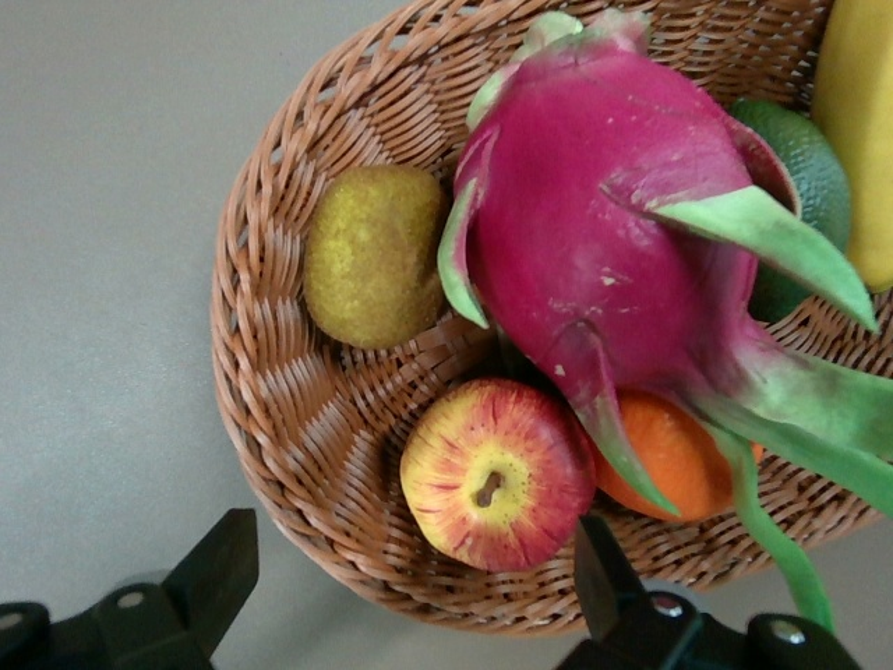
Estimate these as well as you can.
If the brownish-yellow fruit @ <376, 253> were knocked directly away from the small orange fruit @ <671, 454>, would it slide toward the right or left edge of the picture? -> Left.
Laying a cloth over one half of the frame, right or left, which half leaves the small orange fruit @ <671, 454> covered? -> Right.
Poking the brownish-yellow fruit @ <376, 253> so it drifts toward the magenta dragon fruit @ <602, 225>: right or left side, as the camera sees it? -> Left.
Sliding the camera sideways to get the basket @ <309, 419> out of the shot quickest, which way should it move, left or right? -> Right.
